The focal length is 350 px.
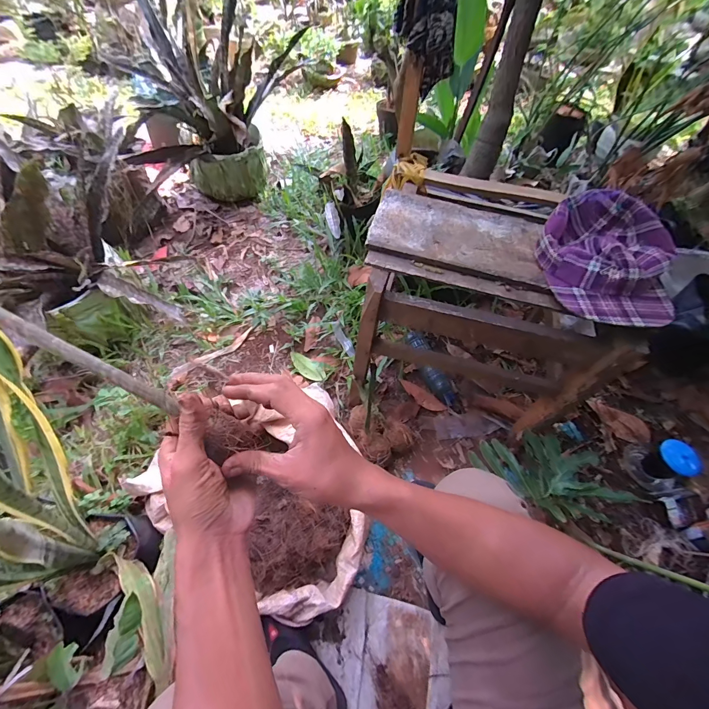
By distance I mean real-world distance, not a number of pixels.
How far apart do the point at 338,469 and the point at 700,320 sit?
1.219 meters

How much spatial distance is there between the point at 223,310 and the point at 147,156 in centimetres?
58.3

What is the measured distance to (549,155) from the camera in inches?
61.96

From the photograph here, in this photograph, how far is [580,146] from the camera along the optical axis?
171.3 centimetres

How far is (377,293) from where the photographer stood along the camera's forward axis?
0.561m

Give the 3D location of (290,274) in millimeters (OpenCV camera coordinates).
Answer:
(-216, -272, 1165)

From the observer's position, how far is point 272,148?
5.795 ft

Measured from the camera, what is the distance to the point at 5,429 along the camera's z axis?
1.565 ft

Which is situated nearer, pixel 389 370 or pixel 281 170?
pixel 389 370

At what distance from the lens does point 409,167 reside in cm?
71.0

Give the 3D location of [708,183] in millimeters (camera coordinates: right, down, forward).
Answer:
(1335, -643, 1301)

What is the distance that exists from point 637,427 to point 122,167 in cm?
169.0

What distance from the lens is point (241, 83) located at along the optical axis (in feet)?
3.883

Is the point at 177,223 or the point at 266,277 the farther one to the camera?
the point at 177,223

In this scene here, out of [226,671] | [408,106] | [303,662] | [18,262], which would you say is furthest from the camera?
[18,262]

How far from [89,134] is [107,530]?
3.394ft

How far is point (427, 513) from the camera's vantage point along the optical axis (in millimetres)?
304

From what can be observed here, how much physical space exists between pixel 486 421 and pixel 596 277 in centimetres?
48.0

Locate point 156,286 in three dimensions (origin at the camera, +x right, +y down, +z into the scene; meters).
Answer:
(-0.628, -0.214, 1.093)

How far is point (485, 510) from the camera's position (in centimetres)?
31.6

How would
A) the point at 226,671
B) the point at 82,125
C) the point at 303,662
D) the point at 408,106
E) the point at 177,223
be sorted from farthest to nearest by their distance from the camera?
the point at 177,223
the point at 82,125
the point at 408,106
the point at 303,662
the point at 226,671

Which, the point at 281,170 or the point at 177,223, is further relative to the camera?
the point at 281,170

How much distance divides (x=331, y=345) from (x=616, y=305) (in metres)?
0.689
